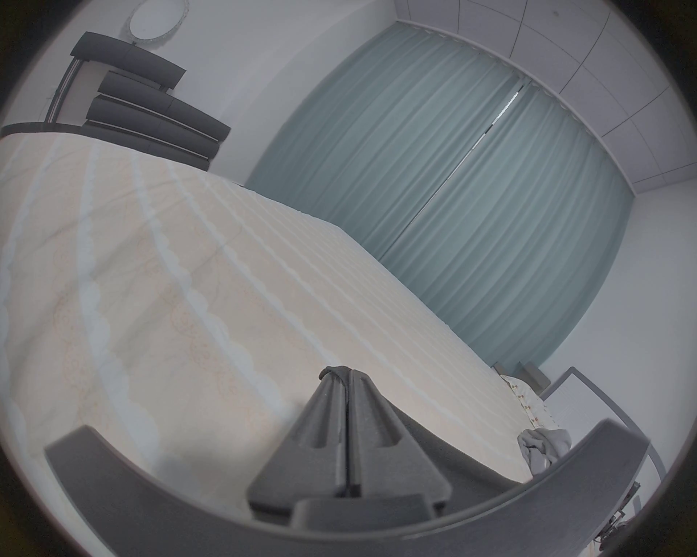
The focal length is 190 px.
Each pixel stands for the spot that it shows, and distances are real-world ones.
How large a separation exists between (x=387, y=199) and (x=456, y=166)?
1.954ft

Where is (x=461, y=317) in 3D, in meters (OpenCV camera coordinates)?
(0.867, 0.295, 1.285)

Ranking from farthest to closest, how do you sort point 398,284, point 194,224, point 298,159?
point 298,159, point 398,284, point 194,224

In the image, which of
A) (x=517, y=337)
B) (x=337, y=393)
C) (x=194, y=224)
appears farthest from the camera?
(x=517, y=337)

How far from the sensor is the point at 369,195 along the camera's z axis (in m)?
1.399

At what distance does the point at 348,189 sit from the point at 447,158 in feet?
2.680

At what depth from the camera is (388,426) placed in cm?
5.5

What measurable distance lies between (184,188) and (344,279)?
35.2 centimetres

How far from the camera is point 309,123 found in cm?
147.2

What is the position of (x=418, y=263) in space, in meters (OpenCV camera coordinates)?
(0.524, -0.111, 1.341)

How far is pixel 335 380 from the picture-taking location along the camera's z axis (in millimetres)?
83

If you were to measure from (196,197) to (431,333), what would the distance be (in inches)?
27.31

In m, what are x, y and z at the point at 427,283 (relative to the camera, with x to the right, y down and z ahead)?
(0.591, 0.034, 1.337)

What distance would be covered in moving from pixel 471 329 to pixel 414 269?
66.2 centimetres

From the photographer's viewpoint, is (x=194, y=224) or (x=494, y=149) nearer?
(x=194, y=224)

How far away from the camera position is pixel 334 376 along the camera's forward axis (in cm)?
8.6

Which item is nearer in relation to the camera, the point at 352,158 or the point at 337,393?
the point at 337,393

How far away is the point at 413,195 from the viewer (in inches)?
51.10

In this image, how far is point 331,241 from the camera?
67.3cm

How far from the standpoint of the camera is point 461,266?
4.105 feet

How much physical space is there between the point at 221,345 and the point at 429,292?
1409 mm

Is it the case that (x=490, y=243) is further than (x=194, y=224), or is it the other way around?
(x=490, y=243)

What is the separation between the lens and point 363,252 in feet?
3.307
